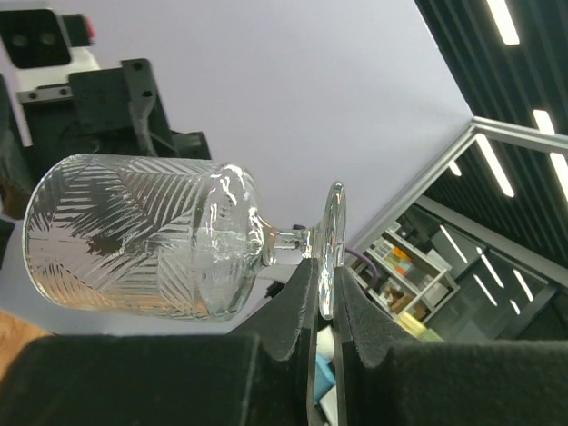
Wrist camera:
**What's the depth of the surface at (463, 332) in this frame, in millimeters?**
Around 4147mm.

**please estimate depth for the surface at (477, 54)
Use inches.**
I'd estimate 99in.

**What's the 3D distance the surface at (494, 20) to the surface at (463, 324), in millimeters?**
I'd say 3256mm.

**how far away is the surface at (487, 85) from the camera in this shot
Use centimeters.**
About 266cm.

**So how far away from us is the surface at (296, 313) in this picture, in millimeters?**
That's 91mm.

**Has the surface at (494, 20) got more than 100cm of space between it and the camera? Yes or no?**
Yes

